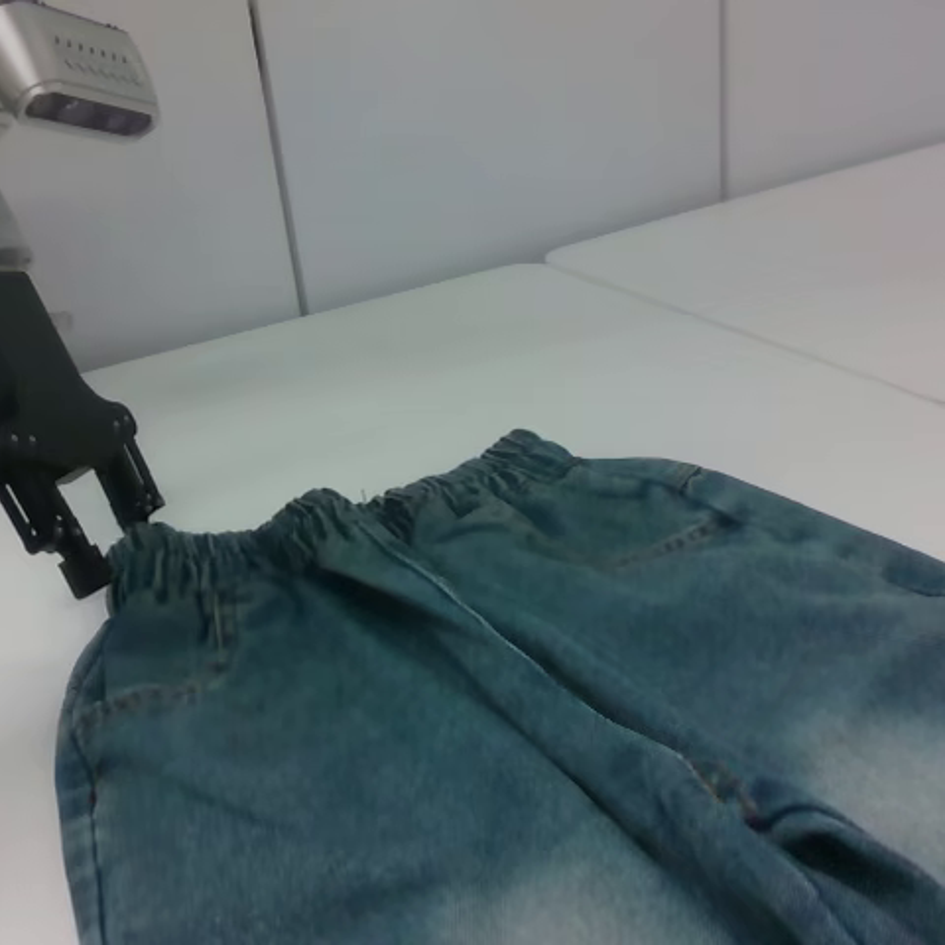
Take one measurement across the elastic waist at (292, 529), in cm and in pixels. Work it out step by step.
True size ≈ 23.8 cm
Opposite edges: (115, 574), (573, 459)
Size in the image = √((573 − 115)² + (574 − 459)²) = 472 px
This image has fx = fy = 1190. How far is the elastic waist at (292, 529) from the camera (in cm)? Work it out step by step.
Depth = focal length × true size ÷ size in the image = 1190 × 23.8 ÷ 472 = 60.0 cm
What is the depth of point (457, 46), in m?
0.91
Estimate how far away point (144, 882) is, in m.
0.40
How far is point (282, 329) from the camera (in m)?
0.93
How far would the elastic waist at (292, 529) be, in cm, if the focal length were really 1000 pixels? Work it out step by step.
Depth = focal length × true size ÷ size in the image = 1000 × 23.8 ÷ 472 = 50.4 cm
